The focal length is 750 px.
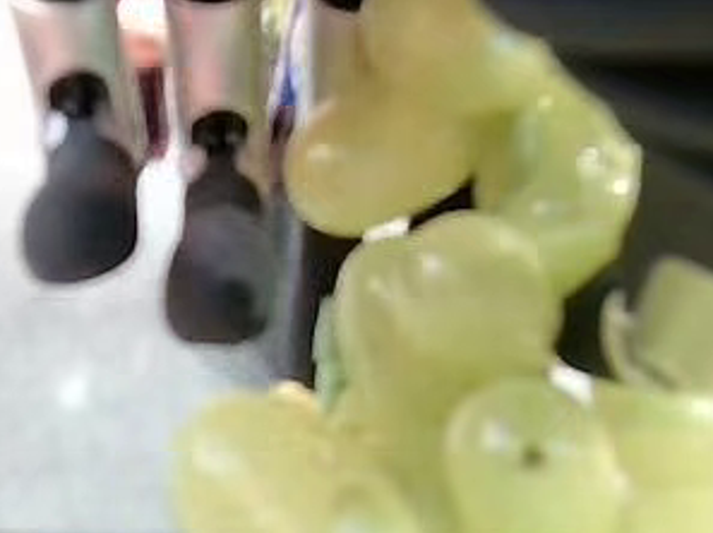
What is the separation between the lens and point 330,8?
106 mm

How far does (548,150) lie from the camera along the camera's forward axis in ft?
0.312

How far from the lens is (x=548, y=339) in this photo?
84 millimetres

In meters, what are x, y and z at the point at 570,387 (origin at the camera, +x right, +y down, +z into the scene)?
(0.023, 0.013, 0.083)

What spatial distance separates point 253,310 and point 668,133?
61 mm

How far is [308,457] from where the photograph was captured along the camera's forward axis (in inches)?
3.01

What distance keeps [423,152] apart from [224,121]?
38 mm

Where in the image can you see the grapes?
(510,502)

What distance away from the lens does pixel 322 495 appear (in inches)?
2.91

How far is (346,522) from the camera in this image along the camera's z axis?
72mm

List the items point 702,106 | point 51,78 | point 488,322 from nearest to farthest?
point 702,106 < point 488,322 < point 51,78

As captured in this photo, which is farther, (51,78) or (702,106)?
(51,78)

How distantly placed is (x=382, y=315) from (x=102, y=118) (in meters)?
0.055

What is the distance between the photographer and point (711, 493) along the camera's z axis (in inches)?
3.35

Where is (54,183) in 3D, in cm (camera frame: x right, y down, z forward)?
(-4.3, -1.2, 10.4)

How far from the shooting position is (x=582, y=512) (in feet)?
0.243

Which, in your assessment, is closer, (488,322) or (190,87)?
(488,322)
